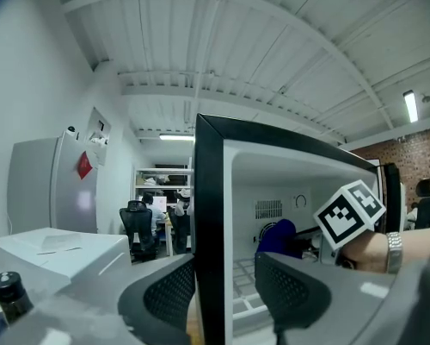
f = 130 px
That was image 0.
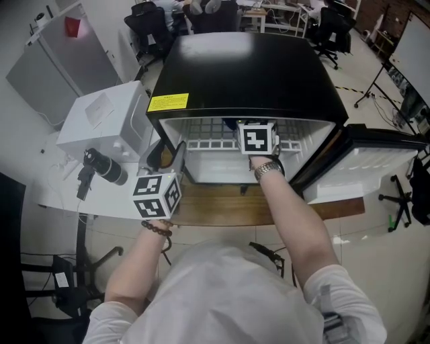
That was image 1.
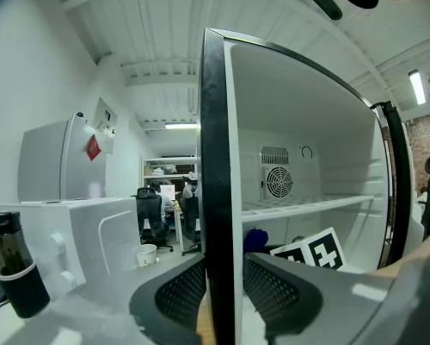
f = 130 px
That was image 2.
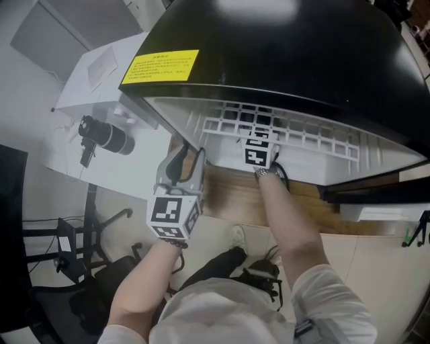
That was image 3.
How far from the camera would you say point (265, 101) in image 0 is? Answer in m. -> Close to 2.23 m.
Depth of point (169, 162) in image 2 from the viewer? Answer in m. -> I'd estimate 3.51 m.
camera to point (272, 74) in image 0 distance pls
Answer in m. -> It's about 1.60 m away.
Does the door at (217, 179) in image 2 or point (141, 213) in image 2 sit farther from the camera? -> It's point (141, 213) in image 2.
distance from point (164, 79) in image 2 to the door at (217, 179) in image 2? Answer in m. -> They're about 2.52 m apart.
